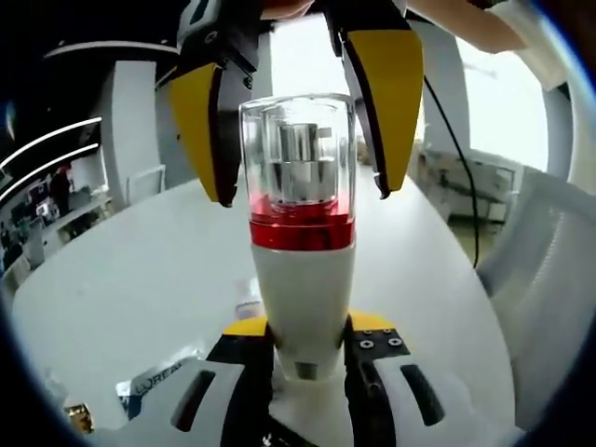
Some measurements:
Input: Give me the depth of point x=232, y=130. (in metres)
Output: approx. 0.060 metres
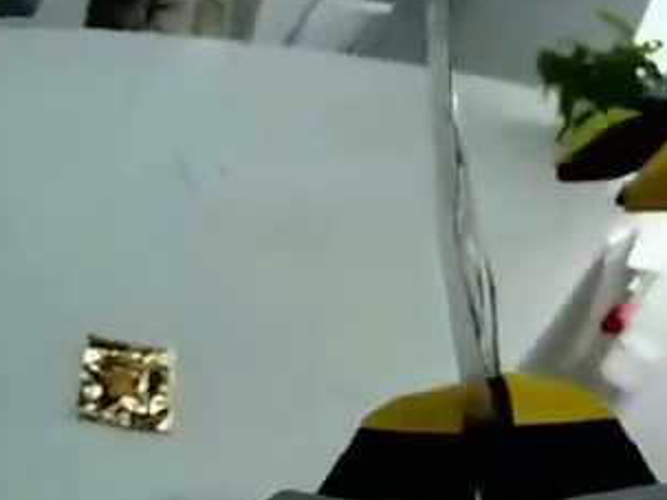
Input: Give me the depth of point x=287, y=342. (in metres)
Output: approx. 0.346 metres
